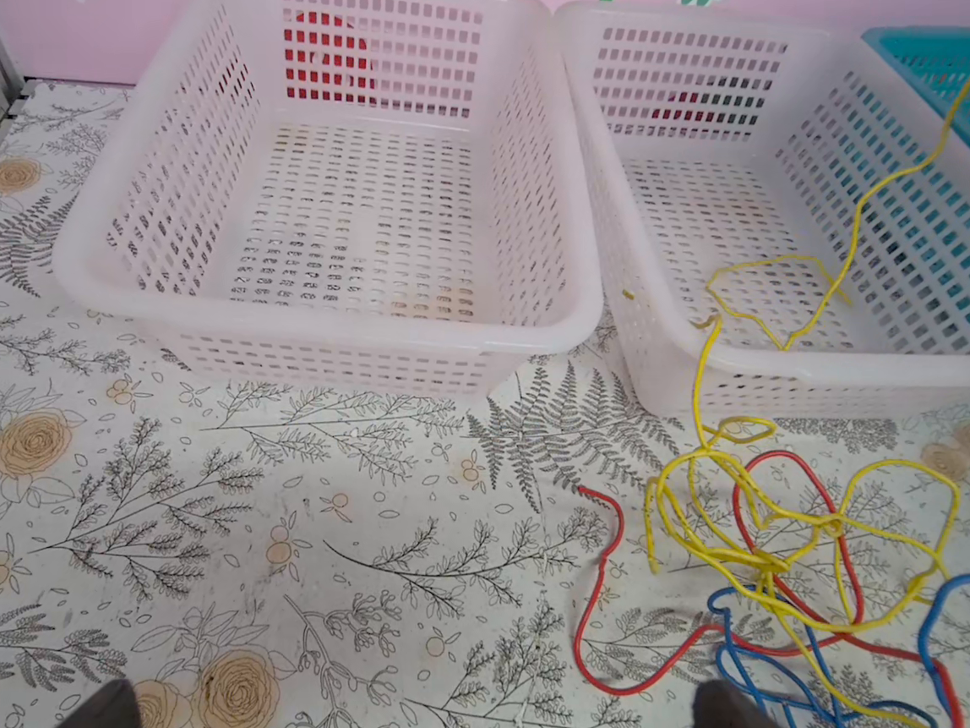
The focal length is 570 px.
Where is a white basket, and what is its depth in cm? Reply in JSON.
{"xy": [340, 168], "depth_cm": 47.4}
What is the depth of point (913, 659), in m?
0.302
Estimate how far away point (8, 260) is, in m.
0.397
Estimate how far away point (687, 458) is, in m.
0.357
